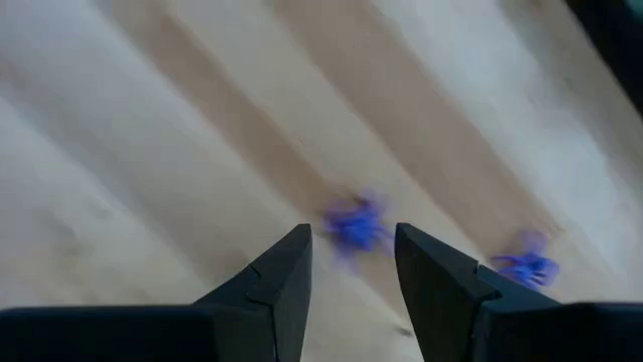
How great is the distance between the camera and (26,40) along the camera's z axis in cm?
10.8

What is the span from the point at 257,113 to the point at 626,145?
0.169m

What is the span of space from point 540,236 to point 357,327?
0.307 ft

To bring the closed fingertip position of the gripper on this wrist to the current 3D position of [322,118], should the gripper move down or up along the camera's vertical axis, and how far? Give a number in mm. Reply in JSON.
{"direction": "up", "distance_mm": 43}

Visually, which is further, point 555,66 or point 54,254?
point 555,66

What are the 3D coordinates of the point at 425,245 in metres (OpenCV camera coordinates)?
(0.026, 0.017, 0.087)

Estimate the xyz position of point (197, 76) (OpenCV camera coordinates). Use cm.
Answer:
(-4.7, -3.8, 11.8)

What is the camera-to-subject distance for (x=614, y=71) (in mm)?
145

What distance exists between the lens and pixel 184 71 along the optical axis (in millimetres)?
117

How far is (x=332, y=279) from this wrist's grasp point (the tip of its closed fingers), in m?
0.035

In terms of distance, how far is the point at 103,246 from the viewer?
0.393 feet

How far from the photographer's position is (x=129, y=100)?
0.115 meters

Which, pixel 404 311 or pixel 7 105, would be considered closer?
pixel 7 105

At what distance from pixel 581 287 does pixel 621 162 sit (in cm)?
6.2

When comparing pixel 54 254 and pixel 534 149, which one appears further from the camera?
pixel 534 149

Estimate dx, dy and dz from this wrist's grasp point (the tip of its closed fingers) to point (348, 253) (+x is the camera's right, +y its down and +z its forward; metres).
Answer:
(-0.002, 0.012, 0.026)

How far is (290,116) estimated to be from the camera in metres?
0.125

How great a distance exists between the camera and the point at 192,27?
0.116 meters

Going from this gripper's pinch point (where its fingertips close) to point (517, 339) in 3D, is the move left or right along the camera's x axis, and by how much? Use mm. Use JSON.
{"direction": "right", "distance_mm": 18}

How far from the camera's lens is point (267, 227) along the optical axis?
12.9 cm

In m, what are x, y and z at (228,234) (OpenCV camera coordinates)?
(-0.038, 0.021, 0.127)

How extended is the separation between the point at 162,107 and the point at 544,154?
0.524 feet

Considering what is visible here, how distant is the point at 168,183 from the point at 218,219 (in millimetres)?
23

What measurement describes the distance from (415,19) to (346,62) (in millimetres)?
33

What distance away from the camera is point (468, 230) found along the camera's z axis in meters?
0.143
